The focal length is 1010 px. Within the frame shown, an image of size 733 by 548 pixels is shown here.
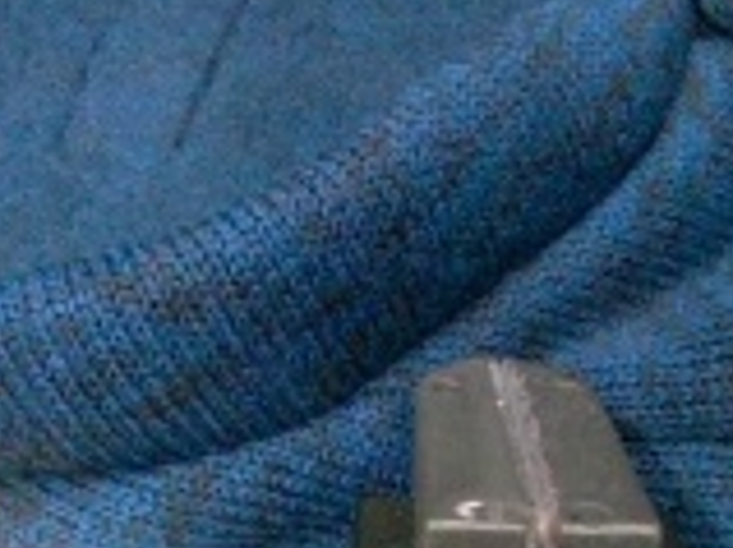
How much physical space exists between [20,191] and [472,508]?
0.298 ft

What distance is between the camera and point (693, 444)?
0.327ft

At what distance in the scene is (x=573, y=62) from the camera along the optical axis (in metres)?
0.121

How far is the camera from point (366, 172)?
107mm

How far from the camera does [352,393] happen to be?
0.377 ft

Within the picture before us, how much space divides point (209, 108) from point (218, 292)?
2.23 inches

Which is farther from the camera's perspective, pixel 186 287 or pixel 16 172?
pixel 16 172

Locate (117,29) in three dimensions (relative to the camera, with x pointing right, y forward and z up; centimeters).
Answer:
(-4.0, 16.5, 3.9)

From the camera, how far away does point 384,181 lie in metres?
0.108

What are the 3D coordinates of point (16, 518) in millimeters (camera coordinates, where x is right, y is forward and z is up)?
(-37, 104, -26)

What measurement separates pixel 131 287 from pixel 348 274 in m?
0.024

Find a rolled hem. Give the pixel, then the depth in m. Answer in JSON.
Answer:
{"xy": [182, 338], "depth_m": 0.101}

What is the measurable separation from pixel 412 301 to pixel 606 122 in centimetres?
3.3

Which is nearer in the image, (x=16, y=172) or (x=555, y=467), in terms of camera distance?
(x=555, y=467)

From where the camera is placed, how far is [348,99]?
0.482ft

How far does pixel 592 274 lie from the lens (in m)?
0.114

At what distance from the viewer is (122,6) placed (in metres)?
0.168

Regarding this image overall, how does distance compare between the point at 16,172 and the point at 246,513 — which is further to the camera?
the point at 16,172
